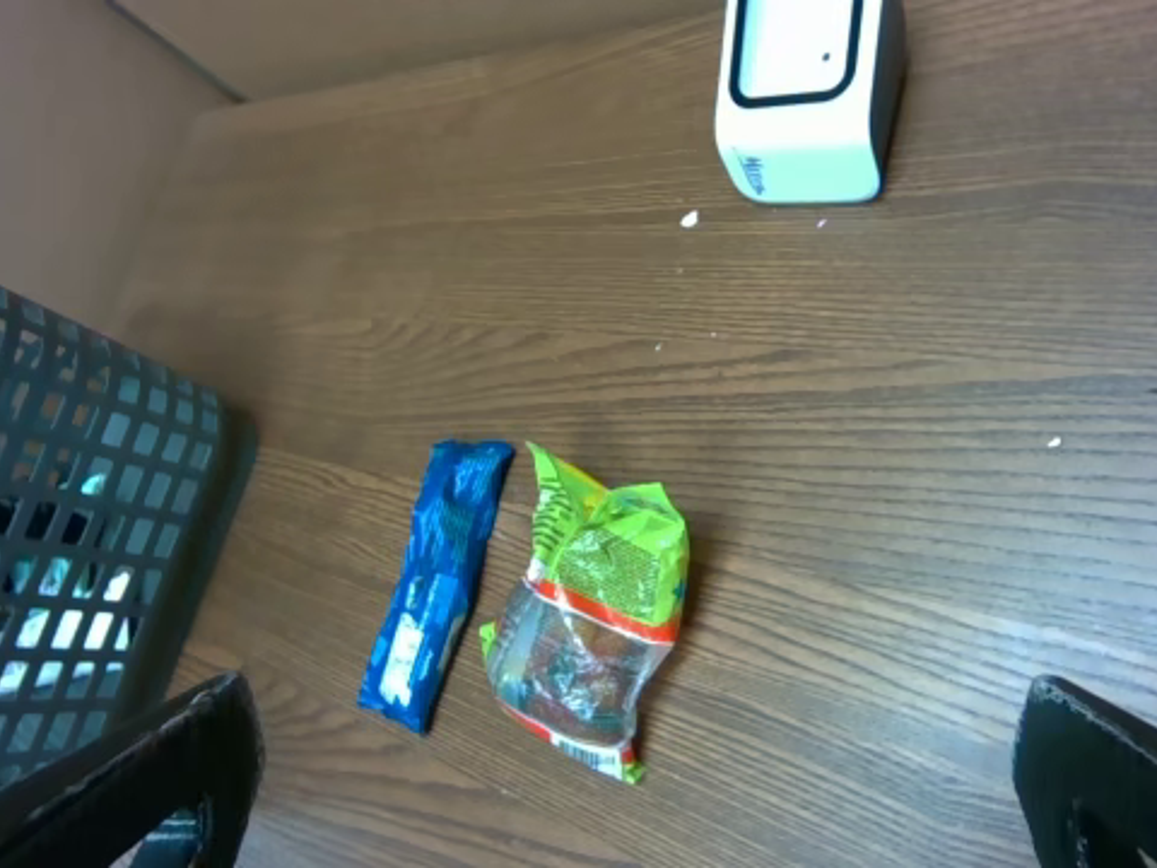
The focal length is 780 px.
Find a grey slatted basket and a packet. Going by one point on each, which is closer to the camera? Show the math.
Grey slatted basket: pixel (59, 459), depth ≈ 53.7 cm
Packet: pixel (584, 630), depth ≈ 40.1 cm
Depths: 40.1 < 53.7
Answer: packet
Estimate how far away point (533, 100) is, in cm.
62.8
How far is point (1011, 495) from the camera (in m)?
0.363
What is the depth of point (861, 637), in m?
0.377
